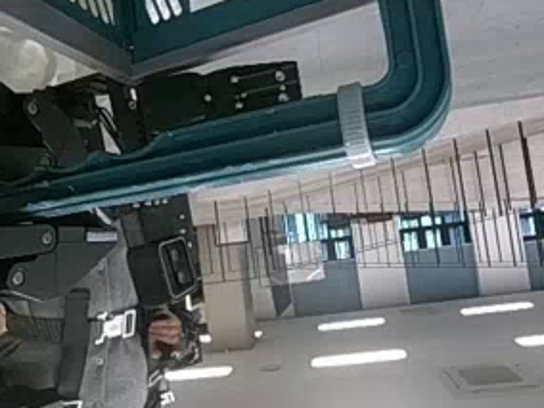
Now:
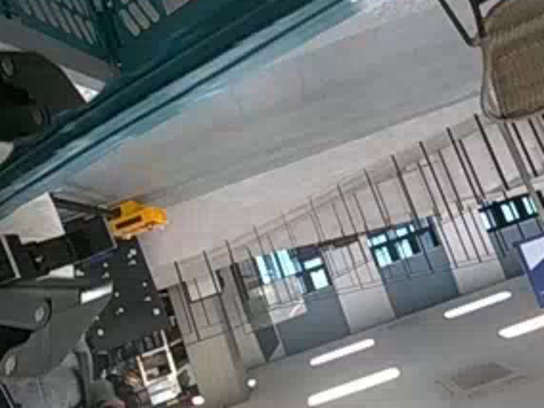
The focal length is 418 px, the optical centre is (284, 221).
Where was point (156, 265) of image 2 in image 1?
[195, 200]
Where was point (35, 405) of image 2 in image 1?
[102, 294]
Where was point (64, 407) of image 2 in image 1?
[125, 303]
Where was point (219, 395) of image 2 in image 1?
[226, 338]
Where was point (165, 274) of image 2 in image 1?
[201, 212]
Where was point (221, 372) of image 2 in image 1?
[232, 317]
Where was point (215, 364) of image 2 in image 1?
[227, 309]
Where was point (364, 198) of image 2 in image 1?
[413, 177]
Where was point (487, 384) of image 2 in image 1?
[495, 384]
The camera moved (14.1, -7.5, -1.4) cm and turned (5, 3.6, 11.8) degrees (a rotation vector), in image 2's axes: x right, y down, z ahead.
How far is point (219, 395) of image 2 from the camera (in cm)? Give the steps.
Match in image 1: (226, 338)
Lens distortion: small
Without the rotation = (226, 338) rotated by (-5, -3.6, -11.8) degrees = (227, 392)
Parallax in x = 227 - 219 = 8 px, too small to triangulate
Depth ~ 675.6 cm
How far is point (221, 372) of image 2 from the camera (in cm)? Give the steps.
Match in image 1: (232, 317)
Lens distortion: small
Without the rotation = (232, 317) rotated by (-5, -3.6, -11.8) degrees = (229, 369)
Parallax in x = 229 - 221 = 8 px, too small to triangulate
Depth ~ 676.4 cm
